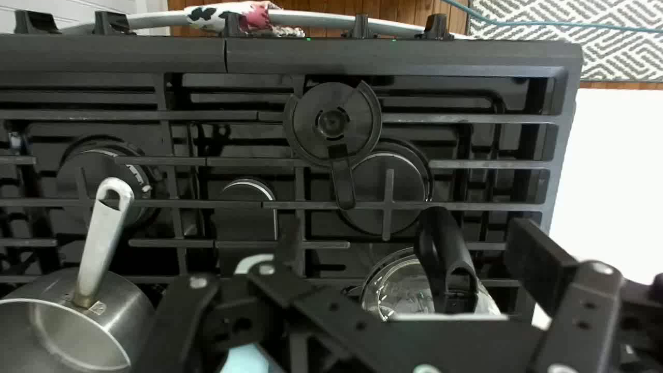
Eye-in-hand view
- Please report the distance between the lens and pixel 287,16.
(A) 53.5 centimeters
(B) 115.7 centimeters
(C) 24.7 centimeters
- (A) 53.5 centimeters
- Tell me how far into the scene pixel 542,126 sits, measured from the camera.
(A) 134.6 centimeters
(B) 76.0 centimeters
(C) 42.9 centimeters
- (C) 42.9 centimeters
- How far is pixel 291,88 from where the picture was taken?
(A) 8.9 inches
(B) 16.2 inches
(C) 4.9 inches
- (B) 16.2 inches
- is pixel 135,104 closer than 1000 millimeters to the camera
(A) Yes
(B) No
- (A) Yes
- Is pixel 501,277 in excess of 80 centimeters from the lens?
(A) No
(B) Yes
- (A) No
